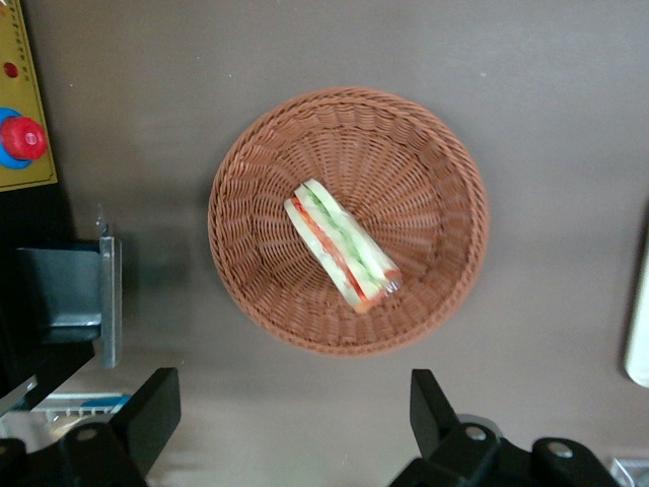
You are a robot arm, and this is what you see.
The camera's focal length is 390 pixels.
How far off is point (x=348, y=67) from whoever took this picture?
41.1 centimetres.
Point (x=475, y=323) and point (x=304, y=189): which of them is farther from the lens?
Point (x=475, y=323).
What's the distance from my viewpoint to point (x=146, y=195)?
47.1 centimetres.
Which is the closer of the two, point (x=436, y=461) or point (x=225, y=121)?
Point (x=436, y=461).
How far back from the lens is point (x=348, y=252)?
37.3 centimetres.
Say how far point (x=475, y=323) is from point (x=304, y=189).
27.5 centimetres.
